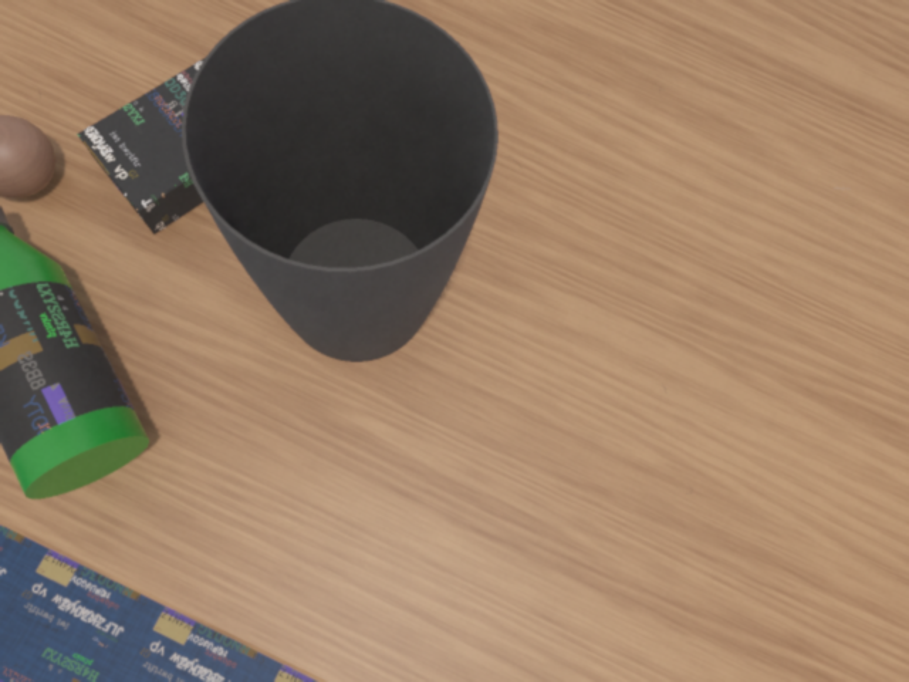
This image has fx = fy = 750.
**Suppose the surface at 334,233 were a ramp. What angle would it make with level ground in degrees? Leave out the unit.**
0

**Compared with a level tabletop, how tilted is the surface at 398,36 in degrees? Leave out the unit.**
89

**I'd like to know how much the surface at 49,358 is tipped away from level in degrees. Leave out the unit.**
24

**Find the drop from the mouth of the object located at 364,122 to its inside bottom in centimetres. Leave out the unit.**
15.1

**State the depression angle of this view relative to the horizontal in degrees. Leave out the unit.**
73

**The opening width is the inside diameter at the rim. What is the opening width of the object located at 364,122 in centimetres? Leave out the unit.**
9.8

